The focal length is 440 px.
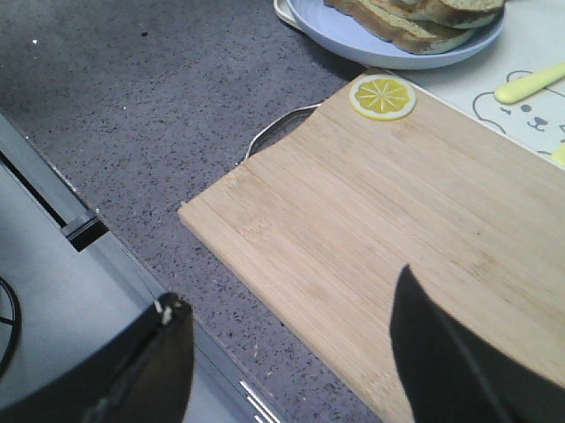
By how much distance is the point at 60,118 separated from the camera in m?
0.409

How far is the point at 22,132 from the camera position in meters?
0.402

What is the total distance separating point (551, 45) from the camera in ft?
1.490

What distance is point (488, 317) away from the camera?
0.282 m

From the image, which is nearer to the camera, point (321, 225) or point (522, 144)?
point (321, 225)

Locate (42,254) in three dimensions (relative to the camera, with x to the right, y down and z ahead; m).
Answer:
(-0.696, 0.123, 1.278)

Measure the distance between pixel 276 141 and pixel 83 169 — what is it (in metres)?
0.167

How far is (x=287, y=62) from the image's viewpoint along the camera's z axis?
44.9 centimetres

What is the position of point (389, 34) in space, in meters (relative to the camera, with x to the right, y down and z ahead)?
(0.105, -0.174, 0.428)

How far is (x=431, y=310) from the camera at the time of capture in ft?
0.319

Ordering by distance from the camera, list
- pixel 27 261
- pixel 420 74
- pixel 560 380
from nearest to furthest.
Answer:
1. pixel 560 380
2. pixel 420 74
3. pixel 27 261

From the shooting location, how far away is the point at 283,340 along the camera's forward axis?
29.1 centimetres

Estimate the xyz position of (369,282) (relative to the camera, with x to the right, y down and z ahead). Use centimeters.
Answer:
(5.8, 4.8, 29.6)

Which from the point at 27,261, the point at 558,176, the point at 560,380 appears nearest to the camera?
the point at 560,380

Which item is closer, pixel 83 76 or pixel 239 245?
pixel 239 245

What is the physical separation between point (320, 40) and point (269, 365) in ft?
0.983

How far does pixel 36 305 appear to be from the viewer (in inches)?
46.96

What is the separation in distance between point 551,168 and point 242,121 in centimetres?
25.9

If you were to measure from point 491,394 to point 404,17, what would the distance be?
42.8 cm

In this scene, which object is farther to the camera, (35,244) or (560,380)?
(35,244)

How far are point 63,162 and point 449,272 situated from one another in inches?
12.78

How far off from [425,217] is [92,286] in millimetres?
1115

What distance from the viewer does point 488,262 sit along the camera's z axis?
0.303 meters
